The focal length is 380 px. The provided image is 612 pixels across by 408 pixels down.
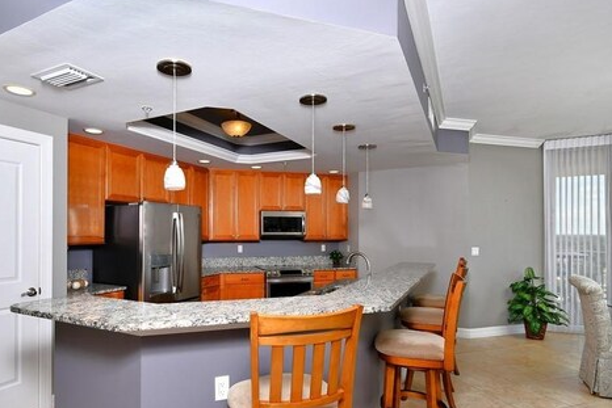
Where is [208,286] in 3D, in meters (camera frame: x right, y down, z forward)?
(-1.25, 1.05, 4.67)

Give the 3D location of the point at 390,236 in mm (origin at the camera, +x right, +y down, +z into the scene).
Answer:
(1168, 484, 5606)

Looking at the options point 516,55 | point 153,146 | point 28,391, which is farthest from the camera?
point 153,146

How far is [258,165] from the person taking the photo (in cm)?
507

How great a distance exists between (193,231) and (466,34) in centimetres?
306

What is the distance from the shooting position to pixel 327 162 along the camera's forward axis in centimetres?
488

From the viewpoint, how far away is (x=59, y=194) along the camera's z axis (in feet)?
9.06

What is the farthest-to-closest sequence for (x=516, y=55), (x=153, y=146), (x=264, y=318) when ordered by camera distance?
(x=153, y=146), (x=516, y=55), (x=264, y=318)

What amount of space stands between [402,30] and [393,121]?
1242mm

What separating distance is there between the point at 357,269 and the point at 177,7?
4.69 metres

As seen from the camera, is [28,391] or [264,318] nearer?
[264,318]

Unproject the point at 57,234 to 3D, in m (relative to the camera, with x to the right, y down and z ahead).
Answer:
(-1.91, 0.23, 2.72)

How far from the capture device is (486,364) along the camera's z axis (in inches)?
163

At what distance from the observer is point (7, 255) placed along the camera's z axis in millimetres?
2392

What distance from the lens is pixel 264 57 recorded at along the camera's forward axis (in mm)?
1996

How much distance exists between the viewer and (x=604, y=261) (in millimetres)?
5190

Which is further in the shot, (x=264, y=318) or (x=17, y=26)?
(x=17, y=26)

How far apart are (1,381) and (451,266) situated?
4972 millimetres

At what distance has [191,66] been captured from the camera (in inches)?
81.1

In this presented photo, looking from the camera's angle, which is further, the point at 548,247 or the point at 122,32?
the point at 548,247

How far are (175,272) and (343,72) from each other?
2620mm

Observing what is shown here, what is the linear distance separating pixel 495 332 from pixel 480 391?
7.00 ft

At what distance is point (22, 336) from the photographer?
96.8 inches
